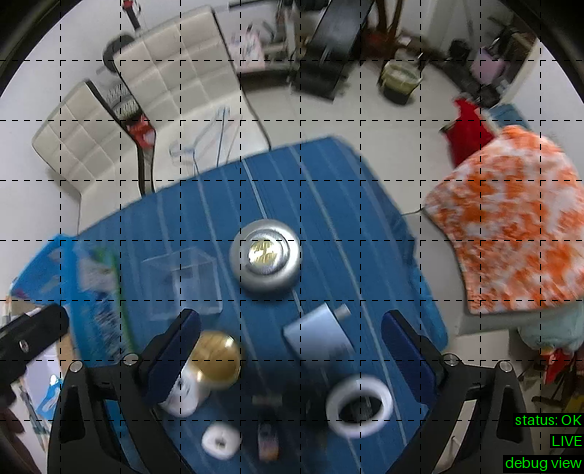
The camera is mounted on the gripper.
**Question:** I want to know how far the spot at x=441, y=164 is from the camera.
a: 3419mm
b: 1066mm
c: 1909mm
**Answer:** b

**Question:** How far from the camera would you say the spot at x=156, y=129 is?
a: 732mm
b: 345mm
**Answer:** a

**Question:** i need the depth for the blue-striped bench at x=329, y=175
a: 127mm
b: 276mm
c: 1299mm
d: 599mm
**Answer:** b

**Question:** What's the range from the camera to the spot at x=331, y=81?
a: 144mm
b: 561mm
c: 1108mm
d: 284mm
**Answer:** c

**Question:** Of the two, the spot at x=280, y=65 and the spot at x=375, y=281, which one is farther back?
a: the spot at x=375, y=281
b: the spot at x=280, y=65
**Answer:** b

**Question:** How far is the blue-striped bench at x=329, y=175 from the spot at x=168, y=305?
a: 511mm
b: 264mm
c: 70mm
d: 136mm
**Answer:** b

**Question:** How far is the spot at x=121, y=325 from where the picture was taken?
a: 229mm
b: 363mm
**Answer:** a

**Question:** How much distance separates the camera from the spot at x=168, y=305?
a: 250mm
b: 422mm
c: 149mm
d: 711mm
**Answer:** a

